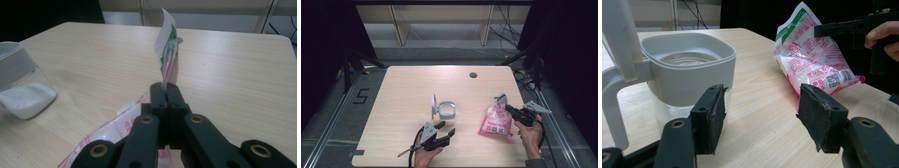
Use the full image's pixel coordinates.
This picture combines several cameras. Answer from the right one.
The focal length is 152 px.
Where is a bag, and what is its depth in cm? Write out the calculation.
Position in the image: (813, 59)
Edge pixels: (783, 24), (834, 92)
Size in pixels = sqrt((834 - 783)^2 + (92 - 24)^2) = 85 px
Actual size: about 16.5 cm
Depth = focal length * actual size / size in pixels = 152 * 16.5 / 85 = 29.5 cm
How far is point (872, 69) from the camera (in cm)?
28.7
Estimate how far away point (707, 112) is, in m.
0.070
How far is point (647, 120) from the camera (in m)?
0.183
